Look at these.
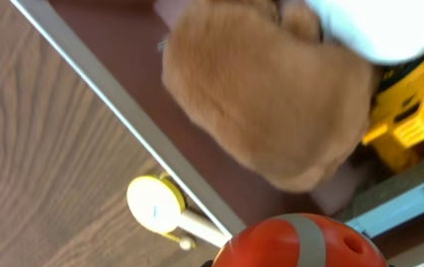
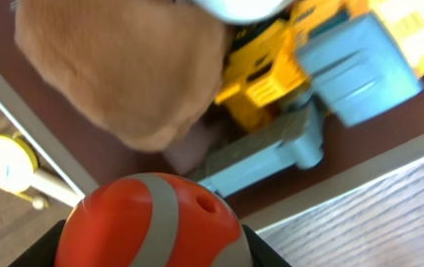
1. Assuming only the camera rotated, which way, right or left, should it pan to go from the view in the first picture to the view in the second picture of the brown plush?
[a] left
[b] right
b
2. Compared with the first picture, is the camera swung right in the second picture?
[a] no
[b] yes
b
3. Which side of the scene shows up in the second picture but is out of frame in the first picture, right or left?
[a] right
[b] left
a
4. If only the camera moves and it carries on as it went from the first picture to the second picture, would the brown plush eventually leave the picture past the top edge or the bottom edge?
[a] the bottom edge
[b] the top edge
b
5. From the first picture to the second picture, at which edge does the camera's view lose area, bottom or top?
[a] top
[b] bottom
a
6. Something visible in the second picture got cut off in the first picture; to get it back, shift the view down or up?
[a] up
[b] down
b
